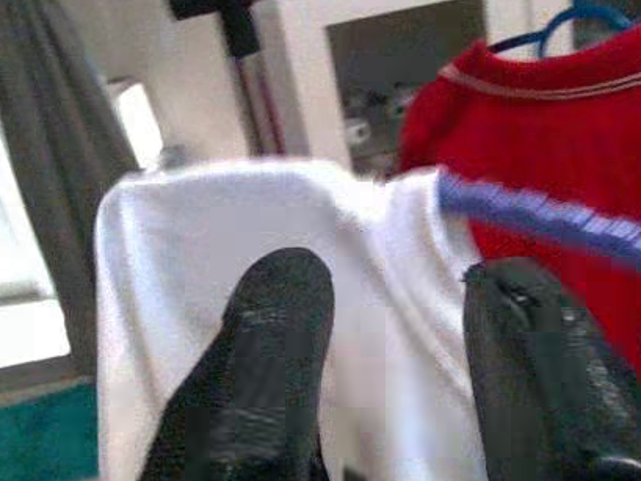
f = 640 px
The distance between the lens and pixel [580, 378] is 6.6 centimetres.
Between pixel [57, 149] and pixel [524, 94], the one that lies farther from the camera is pixel [57, 149].
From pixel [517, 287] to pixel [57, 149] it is 124.9 centimetres.
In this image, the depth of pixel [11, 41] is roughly 112.9 centimetres.
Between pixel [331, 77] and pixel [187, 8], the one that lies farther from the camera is pixel [331, 77].
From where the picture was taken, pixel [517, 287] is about 8.2 centimetres away.
